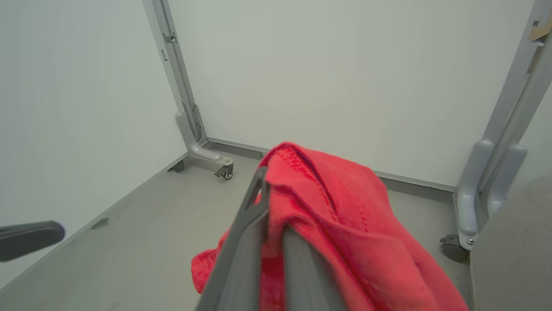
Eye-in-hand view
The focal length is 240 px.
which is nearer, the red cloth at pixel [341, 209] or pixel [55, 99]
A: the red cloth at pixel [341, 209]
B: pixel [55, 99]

A

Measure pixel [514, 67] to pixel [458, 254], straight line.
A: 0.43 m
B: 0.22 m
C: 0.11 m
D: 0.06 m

A

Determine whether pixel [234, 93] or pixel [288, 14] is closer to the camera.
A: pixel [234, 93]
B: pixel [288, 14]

B

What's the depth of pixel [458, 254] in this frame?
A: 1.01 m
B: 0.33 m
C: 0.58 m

C

